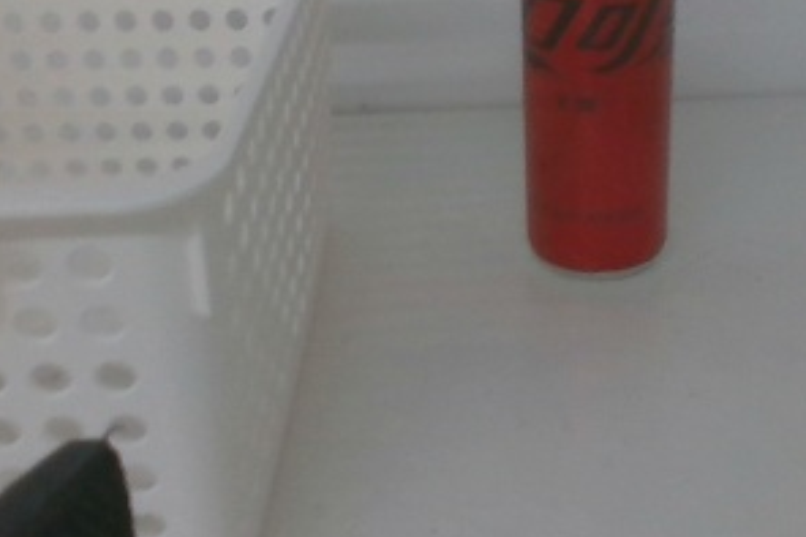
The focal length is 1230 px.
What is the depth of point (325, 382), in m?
0.437
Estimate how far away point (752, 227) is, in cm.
53.2
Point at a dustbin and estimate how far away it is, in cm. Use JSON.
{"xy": [145, 64], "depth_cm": 49.4}
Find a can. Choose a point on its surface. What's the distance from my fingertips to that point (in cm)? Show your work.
Where the fingertips would meet: at (511, 522), depth ≈ 11.9 cm
Can: at (594, 74), depth ≈ 43.7 cm
Forward = object depth − fingertip depth = 43.7 − 11.9 = 31.8 cm
Right of the fingertips ≈ 4.0 cm
Down from the fingertips ≈ -7.6 cm
Total distance = √(forward² + right² + down²) = √(31.8² + 4.0² + (-7.6)²) = 32.9 cm
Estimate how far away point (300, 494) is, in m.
0.382
